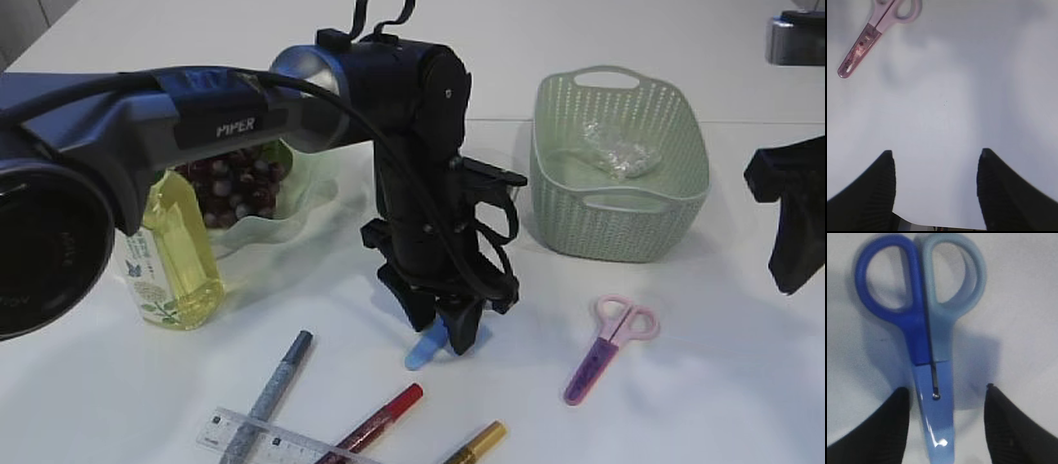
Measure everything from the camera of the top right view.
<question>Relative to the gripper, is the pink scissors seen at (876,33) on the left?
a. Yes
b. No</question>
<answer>a</answer>
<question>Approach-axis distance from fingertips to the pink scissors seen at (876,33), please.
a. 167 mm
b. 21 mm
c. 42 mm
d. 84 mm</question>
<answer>a</answer>
